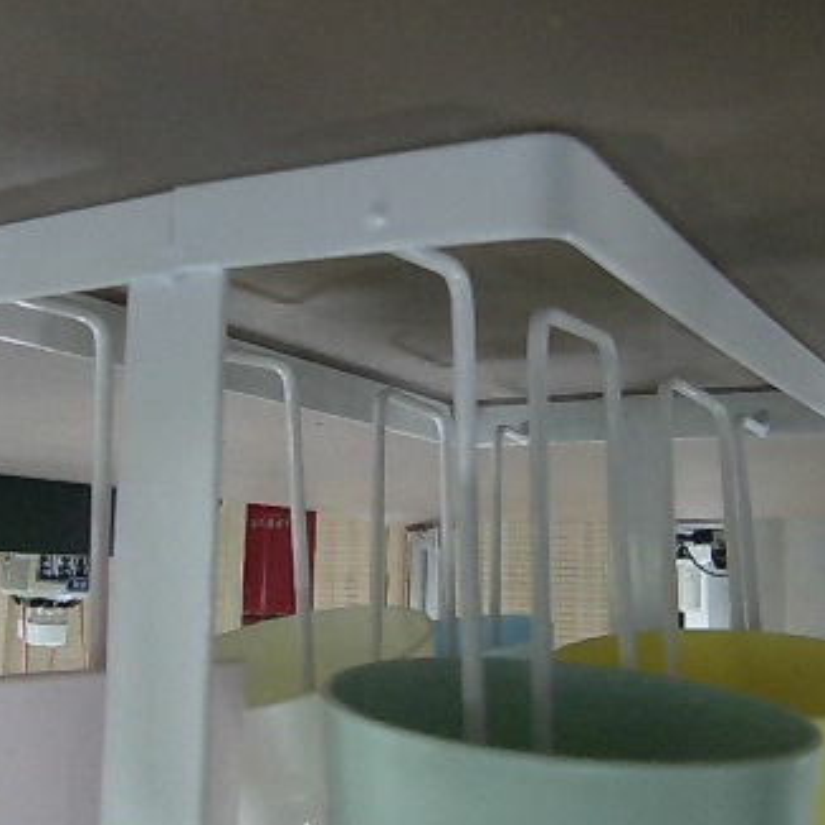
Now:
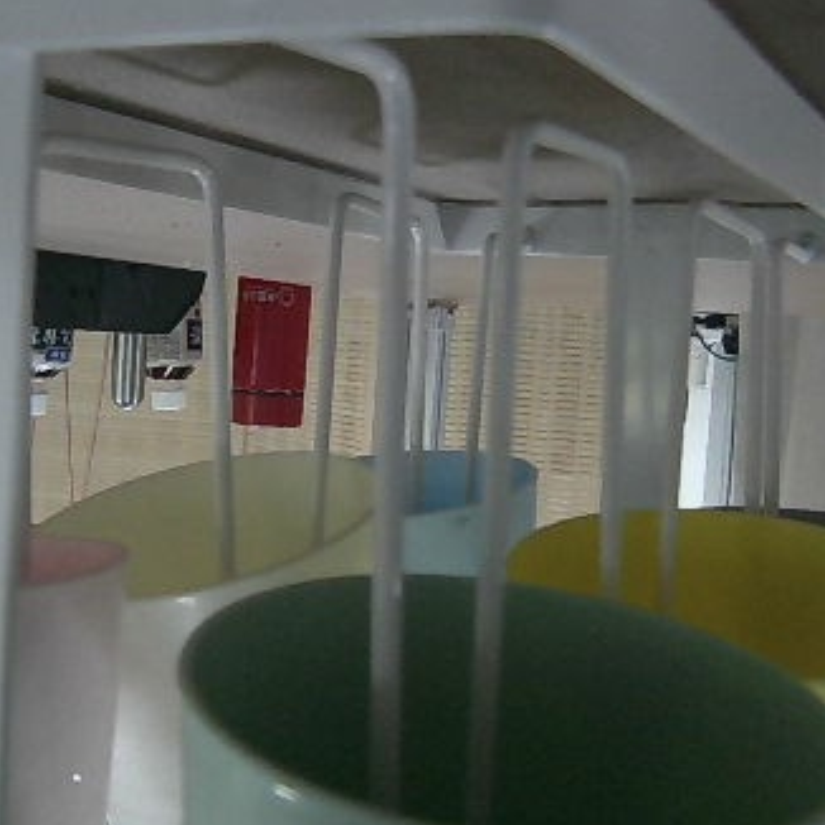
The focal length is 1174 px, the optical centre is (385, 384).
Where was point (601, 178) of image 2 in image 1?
[590, 367]
